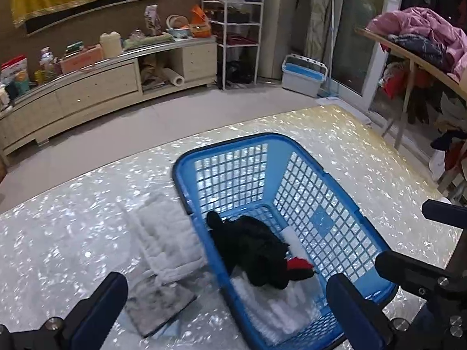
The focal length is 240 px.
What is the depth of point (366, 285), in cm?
23.6
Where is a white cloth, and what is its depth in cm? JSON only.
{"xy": [290, 315], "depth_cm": 24.4}
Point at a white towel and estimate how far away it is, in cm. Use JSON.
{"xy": [167, 238], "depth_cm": 34.1}
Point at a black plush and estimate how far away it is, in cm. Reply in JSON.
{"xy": [252, 250], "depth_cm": 28.3}
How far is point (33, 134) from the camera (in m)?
1.147
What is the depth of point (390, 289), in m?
0.182
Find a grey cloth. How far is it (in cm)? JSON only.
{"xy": [160, 304], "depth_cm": 29.0}
